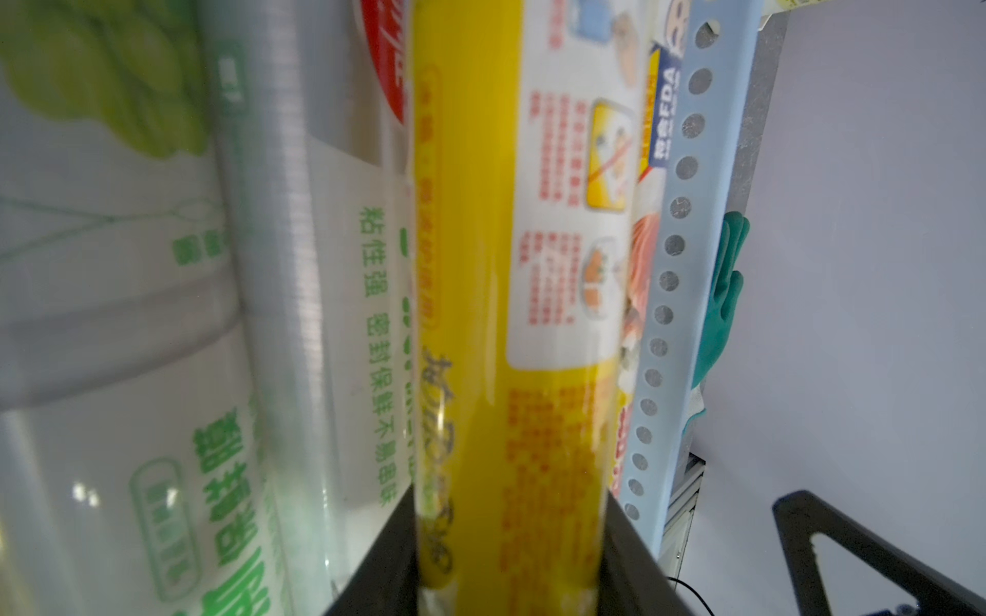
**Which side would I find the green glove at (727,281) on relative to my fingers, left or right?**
right

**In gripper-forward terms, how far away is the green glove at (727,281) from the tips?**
10.0 in

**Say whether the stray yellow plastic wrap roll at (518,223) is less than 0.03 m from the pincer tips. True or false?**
false

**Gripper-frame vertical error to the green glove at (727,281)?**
down by 1.9 in

